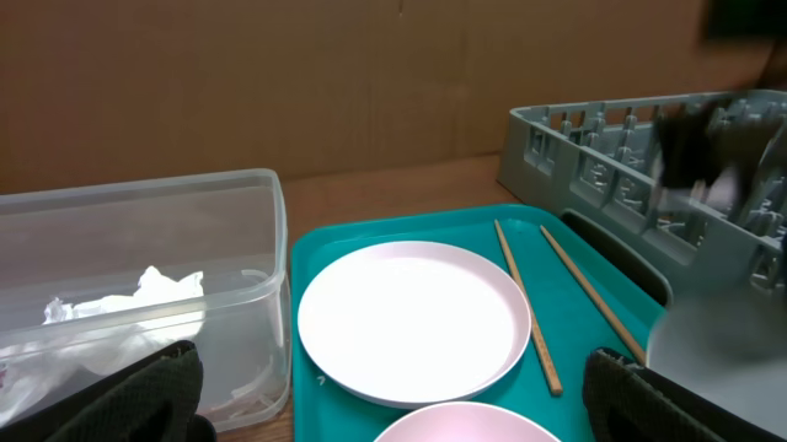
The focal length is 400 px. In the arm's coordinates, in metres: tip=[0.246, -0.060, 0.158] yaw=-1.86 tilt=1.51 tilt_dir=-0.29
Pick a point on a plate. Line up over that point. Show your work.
Plate: at (413, 312)
Going straight down, the gripper lands: below the picture
Gap right in the picture ~ 0.018 m
Gap up in the picture ~ 0.196 m
Picture right, in the arm's axes = (cos(yaw), sin(yaw)) = (cos(-1.86), sin(-1.86)) = (-0.285, -0.958)
Picture up, in the arm's axes = (-sin(yaw), cos(yaw)) = (0.958, -0.285)
Move = gap right * picture right + gap up * picture up = 0.018 * (-0.285, -0.958) + 0.196 * (0.958, -0.285) = (0.183, -0.073) m
Goal = tip + move = (0.246, -0.060) + (0.183, -0.073) = (0.429, -0.133) m
Distance to move = sqrt(0.183**2 + (-0.073)**2) = 0.197 m
Lined up to begin with (within 0.02 m)? 0.197 >= 0.02, so no
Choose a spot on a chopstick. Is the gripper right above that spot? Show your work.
Chopstick: at (556, 388)
Going straight down, the gripper lands: below the picture
Gap right in the picture ~ 0.113 m
Gap up in the picture ~ 0.117 m
Picture right, in the arm's axes = (cos(yaw), sin(yaw)) = (cos(-1.86), sin(-1.86)) = (-0.285, -0.958)
Picture up, in the arm's axes = (-sin(yaw), cos(yaw)) = (0.958, -0.285)
Move = gap right * picture right + gap up * picture up = 0.113 * (-0.285, -0.958) + 0.117 * (0.958, -0.285) = (0.080, -0.142) m
Goal = tip + move = (0.246, -0.060) + (0.080, -0.142) = (0.326, -0.202) m
Distance to move = sqrt(0.080**2 + (-0.142)**2) = 0.163 m
Lined up (within 0.02 m)? 0.163 >= 0.02, so no
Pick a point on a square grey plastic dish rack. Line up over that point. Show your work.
Square grey plastic dish rack: at (581, 151)
Going straight down, the gripper lands: below the picture
Gap right in the picture ~ 0.200 m
Gap up in the picture ~ 0.342 m
Picture right, in the arm's axes = (cos(yaw), sin(yaw)) = (cos(-1.86), sin(-1.86)) = (-0.285, -0.958)
Picture up, in the arm's axes = (-sin(yaw), cos(yaw)) = (0.958, -0.285)
Move = gap right * picture right + gap up * picture up = 0.200 * (-0.285, -0.958) + 0.342 * (0.958, -0.285) = (0.271, -0.289) m
Goal = tip + move = (0.246, -0.060) + (0.271, -0.289) = (0.517, -0.349) m
Distance to move = sqrt(0.271**2 + (-0.289)**2) = 0.396 m
Lined up to begin with (within 0.02 m)? 0.396 >= 0.02, so no
